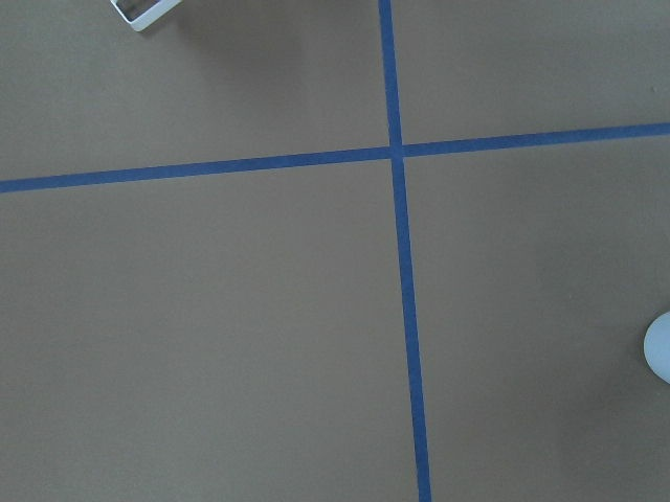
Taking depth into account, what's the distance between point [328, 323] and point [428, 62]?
It comes to 225 mm.
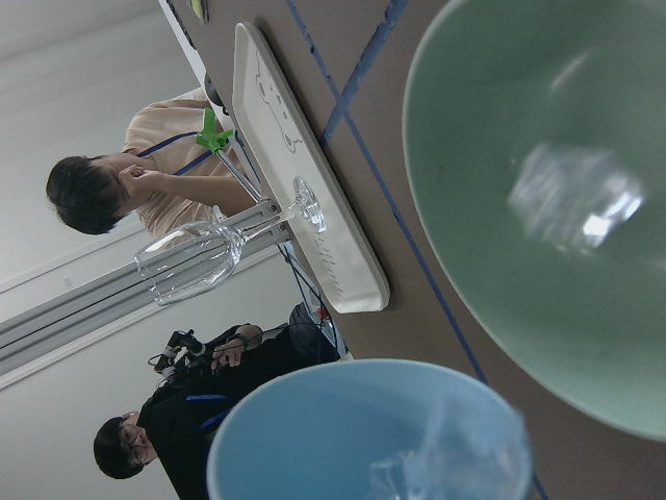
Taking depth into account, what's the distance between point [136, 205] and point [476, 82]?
It comes to 1309 mm.
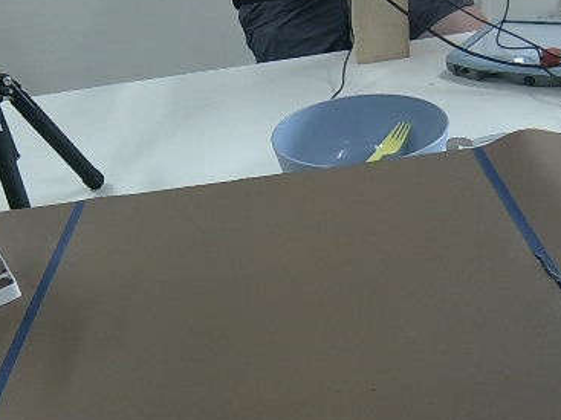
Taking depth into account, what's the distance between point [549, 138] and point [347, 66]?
It comes to 611 mm.
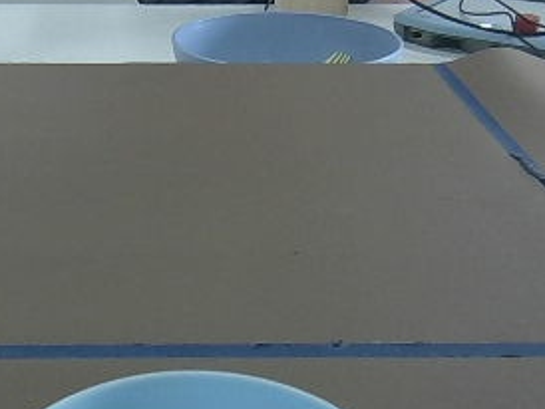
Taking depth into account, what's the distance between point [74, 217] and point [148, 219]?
It comes to 37 mm.
